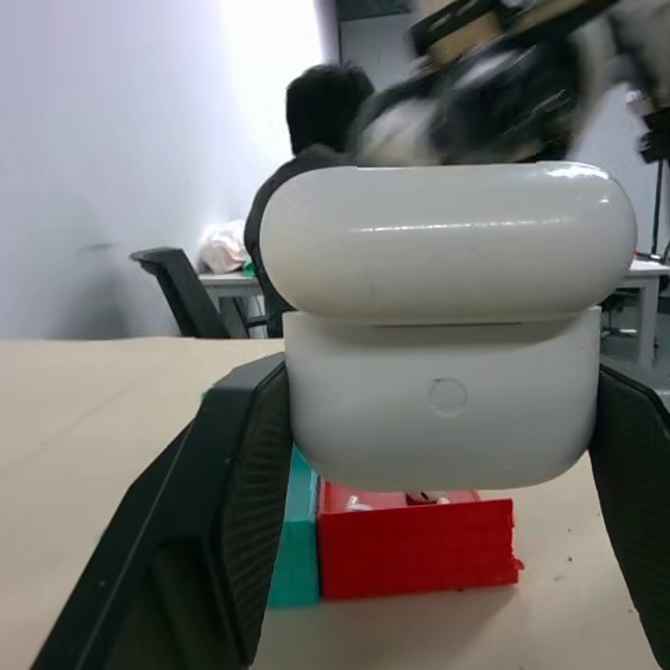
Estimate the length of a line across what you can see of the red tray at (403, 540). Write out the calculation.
True size ~ 7.4 cm
Opposite edges: (318, 540), (511, 540)
Apparent size = 511 - 318 = 193 px
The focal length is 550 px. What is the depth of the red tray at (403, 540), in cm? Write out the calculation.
Depth = focal length * true size / apparent size = 550 * 7.4 / 193 = 21.1 cm
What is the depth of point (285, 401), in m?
0.088
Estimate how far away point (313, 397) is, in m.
0.086
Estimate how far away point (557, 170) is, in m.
0.080
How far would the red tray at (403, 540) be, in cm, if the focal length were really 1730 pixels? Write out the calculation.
Depth = focal length * true size / apparent size = 1730 * 7.4 / 193 = 66.3 cm
